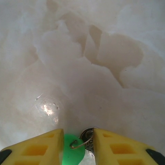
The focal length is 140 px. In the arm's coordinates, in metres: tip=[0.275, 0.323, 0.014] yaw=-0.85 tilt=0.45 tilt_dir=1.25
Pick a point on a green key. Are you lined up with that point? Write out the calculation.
Green key: pixel (71, 152)
Spot straight below the gripper: (80, 132)
Gap right in the picture ≈ -0.004 m
Gap up in the picture ≈ -0.012 m
Picture right, in the arm's axes = (cos(yaw), sin(yaw)) = (cos(-0.85), sin(-0.85)) = (0.660, -0.751)
Picture up, in the arm's axes = (-sin(yaw), cos(yaw)) = (0.751, 0.660)
Move = gap right × picture right + gap up × picture up = -0.004 × (0.660, -0.751) + (-0.012) × (0.751, 0.660) = (-0.012, -0.005) m
Target = tip + move = (0.275, 0.323) + (-0.012, -0.005) = (0.263, 0.318) m
Distance to move = √((-0.012)² + (-0.005)²) = 0.013 m
Lined up (within 0.02 m)? 0.013 < 0.02, so yes
